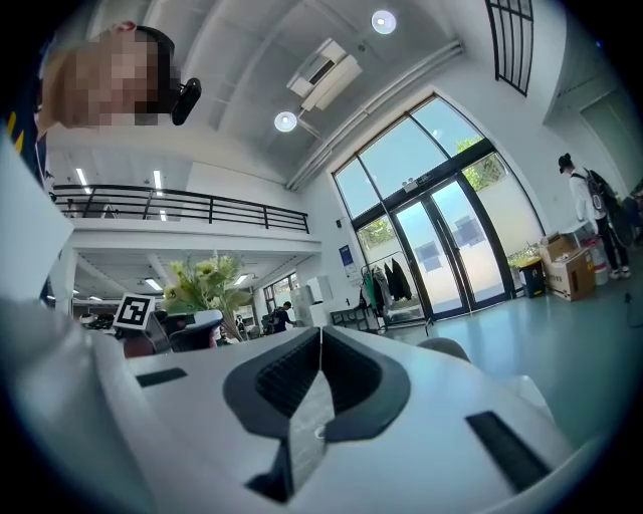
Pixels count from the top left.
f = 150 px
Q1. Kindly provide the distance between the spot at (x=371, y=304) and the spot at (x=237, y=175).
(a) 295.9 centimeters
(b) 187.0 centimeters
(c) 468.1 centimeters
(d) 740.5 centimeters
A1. (c) 468.1 centimeters

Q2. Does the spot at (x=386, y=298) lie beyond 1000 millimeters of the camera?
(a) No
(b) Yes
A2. (b) Yes

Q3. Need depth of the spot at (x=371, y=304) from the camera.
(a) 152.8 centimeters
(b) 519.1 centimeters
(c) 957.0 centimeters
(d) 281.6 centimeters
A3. (d) 281.6 centimeters

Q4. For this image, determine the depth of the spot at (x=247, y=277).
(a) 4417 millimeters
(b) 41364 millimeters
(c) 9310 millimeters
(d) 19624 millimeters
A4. (a) 4417 millimeters

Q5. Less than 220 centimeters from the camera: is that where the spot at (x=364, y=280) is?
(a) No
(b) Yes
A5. (a) No

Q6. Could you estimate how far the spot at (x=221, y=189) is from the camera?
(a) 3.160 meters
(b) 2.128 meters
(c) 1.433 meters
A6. (a) 3.160 meters

